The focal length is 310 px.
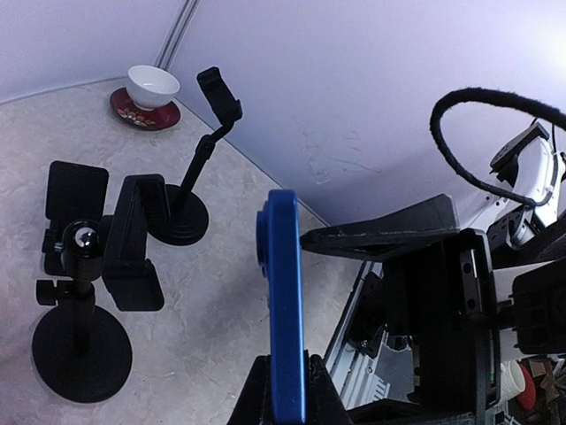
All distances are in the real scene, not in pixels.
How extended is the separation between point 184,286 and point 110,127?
1.138 ft

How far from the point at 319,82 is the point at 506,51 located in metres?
0.406

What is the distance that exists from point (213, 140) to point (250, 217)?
21.1 centimetres

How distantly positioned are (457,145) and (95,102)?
74.9cm

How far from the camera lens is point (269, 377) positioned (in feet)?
0.253

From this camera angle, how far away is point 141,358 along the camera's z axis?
0.976 ft

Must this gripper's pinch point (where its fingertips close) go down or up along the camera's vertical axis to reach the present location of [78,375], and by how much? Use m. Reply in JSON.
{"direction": "down", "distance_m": 0.110}

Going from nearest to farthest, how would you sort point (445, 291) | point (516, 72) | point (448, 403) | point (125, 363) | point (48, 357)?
1. point (448, 403)
2. point (445, 291)
3. point (48, 357)
4. point (125, 363)
5. point (516, 72)

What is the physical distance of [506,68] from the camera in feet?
1.503

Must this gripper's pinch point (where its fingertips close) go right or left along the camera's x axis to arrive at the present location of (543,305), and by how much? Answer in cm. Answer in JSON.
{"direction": "right", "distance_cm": 9.7}

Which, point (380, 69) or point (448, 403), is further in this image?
point (380, 69)

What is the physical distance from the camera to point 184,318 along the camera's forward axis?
0.363m

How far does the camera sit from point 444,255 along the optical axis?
0.156 meters

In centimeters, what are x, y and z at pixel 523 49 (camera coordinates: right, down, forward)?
(46.8, -31.9, 42.2)

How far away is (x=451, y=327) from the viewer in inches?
5.45

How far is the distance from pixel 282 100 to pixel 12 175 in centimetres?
56.8

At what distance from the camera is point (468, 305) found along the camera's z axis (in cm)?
13.8

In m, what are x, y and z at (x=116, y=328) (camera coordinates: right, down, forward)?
(-0.183, 0.125, 0.292)

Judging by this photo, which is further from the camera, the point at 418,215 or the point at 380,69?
the point at 380,69

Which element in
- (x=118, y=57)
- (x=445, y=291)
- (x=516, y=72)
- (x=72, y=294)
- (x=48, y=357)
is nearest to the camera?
(x=445, y=291)

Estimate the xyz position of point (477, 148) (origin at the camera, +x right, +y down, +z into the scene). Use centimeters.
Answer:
(39.7, -13.3, 54.9)

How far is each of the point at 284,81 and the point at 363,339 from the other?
558mm

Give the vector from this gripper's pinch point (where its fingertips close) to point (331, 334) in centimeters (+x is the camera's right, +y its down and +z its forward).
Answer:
(7.5, 14.4, 37.9)

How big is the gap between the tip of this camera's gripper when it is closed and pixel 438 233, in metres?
0.099

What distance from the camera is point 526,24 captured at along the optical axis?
15.64 inches

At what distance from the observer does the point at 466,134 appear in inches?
21.59

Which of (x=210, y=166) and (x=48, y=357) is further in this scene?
(x=210, y=166)
